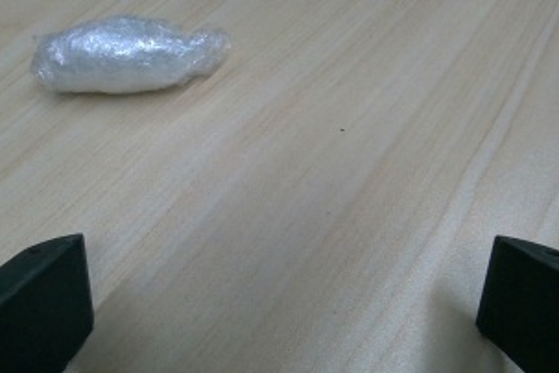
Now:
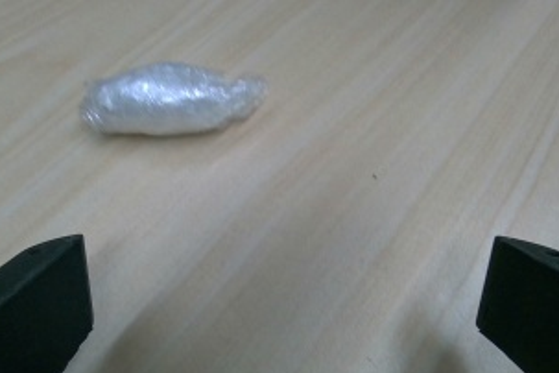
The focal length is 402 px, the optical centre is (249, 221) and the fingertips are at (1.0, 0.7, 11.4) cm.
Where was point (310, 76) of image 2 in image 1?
[276, 31]
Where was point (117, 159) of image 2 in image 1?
[73, 119]
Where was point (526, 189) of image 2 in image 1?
[499, 138]
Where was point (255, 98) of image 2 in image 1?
[217, 52]
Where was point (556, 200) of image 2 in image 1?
[528, 148]
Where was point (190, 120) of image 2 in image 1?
[148, 75]
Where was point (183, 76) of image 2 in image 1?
[138, 27]
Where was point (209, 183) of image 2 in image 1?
[170, 141]
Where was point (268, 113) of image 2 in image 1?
[232, 69]
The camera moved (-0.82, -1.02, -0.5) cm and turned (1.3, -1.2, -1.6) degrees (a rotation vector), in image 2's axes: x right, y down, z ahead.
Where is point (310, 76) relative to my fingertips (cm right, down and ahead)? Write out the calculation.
Same point in image 1: (276, 31)
Lens distortion: small
Corrected for the turn = (276, 31) rotated by (-1.3, 1.2, 1.6) degrees = (289, 43)
Parallax in y = 43 − 76 = -33 px
Pixels from centre = 43 − 221 = -178 px
Depth = (focal length × move down − pixels from centre × move ahead) / parallax = (402 × (-1.02) − (-178) × (-0.5)) / (-33) = (-410.04 − 89) / (-33) = -499.04 / (-33) = 15.1 cm
Right of the camera = (x − centre x) × depth / focal length = (310 − 249) × 15.1 / 402 = 2.3 cm
Down from the camera = (y − centre y) × depth / focal length = (76 − 221) × 15.1 / 402 = -5.4 cm
From the fingertips = (right, down, depth) − fingertips = (2.3, -5.4, 15.1) − (1.0, 0.7, 11.4) = (1.3, -6.1, 3.7) cm
Between the fingers? no
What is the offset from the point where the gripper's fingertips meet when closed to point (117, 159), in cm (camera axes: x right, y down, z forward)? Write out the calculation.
Same point in image 1: (73, 119)
Lens distortion: small
Corrected for the turn = (73, 119) rotated by (-1.3, 1.2, 1.6) degrees = (87, 125)
Parallax in y = 125 − 159 = -34 px
Pixels from centre = 125 − 221 = -96 px
Depth = (focal length × move down − pixels from centre × move ahead) / parallax = (402 × (-1.02) − (-96) × (-0.5)) / (-34) = (-410.04 − 48) / (-34) = -458.04 / (-34) = 13.5 cm
Right of the camera = (x − centre x) × depth / focal length = (117 − 249) × 13.5 / 402 = -4.4 cm
Down from the camera = (y − centre y) × depth / focal length = (159 − 221) × 13.5 / 402 = -2.1 cm
From the fingertips = (right, down, depth) − fingertips = (-4.4, -2.1, 13.5) − (1.0, 0.7, 11.4) = (-5.4, -2.8, 2.1) cm
Between the fingers? no
